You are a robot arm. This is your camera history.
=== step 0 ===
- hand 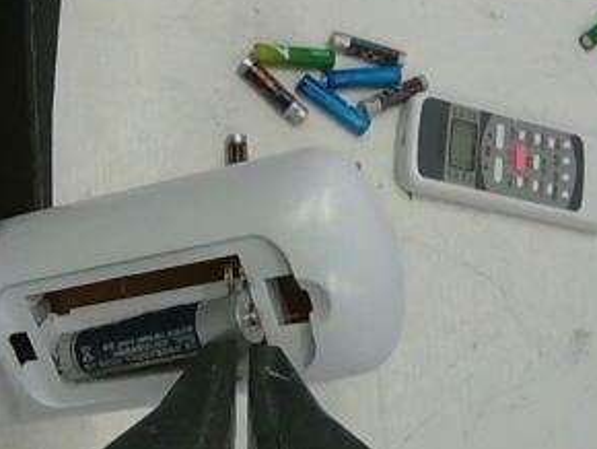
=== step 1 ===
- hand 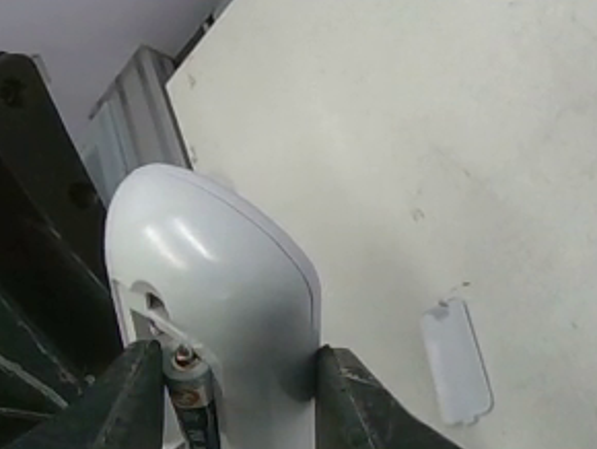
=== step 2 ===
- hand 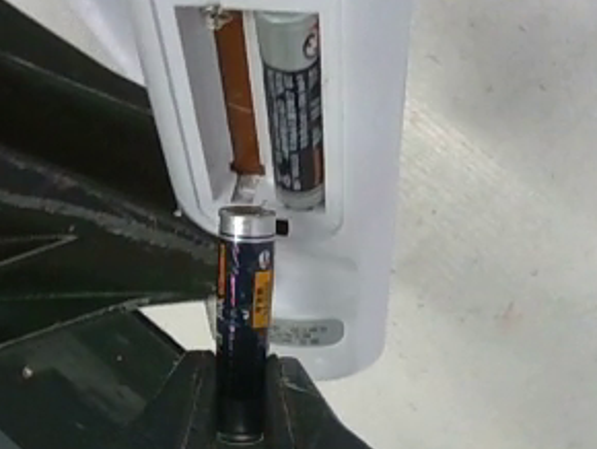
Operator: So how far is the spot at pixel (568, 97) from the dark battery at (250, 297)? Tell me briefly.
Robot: About 21.5 cm, straight-line.
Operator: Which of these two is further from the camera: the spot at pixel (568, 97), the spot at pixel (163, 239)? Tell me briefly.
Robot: The spot at pixel (568, 97), I'd say.
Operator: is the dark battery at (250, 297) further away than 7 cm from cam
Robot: yep
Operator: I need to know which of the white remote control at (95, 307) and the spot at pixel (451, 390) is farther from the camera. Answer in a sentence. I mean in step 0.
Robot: The spot at pixel (451, 390) sits farther back.
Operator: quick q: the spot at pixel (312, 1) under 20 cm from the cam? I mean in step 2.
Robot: yep
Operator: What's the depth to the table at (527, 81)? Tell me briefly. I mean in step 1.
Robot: 41.4 cm.
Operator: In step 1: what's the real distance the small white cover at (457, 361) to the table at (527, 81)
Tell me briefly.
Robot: Roughly 14.4 cm.
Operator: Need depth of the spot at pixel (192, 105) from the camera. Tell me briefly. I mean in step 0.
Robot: 40.7 cm, roughly.
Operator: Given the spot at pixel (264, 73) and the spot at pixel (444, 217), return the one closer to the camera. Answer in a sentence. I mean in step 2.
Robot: That would be the spot at pixel (264, 73).
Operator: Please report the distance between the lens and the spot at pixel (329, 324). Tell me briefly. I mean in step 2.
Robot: Maybe 17.9 cm.
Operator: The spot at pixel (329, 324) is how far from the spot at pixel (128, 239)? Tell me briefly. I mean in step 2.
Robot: Roughly 5.0 cm.
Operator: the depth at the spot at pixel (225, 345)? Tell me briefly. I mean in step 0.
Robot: Roughly 14.1 cm from the viewpoint.
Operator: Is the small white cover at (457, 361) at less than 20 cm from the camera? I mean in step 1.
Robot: nope
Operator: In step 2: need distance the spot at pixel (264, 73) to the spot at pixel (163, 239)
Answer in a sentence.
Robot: I get 4.5 cm.
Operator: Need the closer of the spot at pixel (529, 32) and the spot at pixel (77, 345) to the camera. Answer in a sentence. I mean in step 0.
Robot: It's the spot at pixel (77, 345).
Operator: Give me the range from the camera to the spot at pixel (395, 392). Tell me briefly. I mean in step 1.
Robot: Somewhere near 41.3 cm.
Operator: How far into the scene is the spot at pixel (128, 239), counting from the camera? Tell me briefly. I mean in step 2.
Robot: Looks like 15.7 cm.
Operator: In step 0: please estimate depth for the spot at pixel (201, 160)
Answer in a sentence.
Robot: Its depth is about 40.2 cm.
